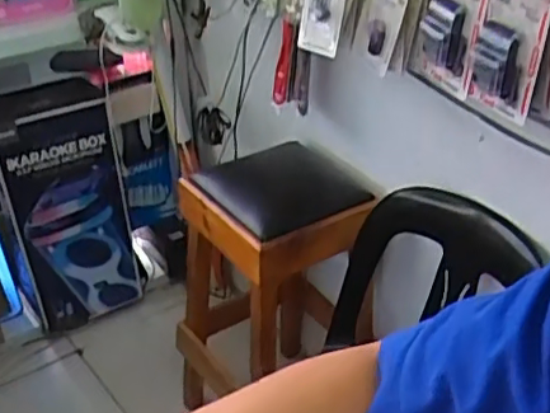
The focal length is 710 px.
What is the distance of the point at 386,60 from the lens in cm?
119.9

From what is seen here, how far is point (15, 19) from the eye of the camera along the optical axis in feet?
5.955

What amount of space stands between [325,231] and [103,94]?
2.568 feet

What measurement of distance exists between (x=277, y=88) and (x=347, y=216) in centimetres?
30.8

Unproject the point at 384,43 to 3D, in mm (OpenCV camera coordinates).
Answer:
(179, -256, 1204)

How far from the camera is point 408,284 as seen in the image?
1.359 metres

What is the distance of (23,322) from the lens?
206.8 cm

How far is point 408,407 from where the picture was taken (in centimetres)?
34.8

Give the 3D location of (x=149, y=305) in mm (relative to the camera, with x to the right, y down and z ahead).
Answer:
(-379, 306, 2162)

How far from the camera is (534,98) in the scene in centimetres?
99.0

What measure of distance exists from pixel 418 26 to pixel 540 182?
1.004ft

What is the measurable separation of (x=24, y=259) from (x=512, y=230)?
4.256 feet

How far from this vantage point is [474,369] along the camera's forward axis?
318 mm

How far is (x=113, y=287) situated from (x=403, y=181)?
96.7 cm

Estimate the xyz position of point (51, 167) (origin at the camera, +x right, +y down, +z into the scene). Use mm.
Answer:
(-556, -89, 1852)

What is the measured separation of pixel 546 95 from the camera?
98.9 cm

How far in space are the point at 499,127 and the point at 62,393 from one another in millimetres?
1320

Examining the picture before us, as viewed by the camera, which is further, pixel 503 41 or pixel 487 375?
pixel 503 41

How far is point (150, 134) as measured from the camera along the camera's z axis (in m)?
2.090
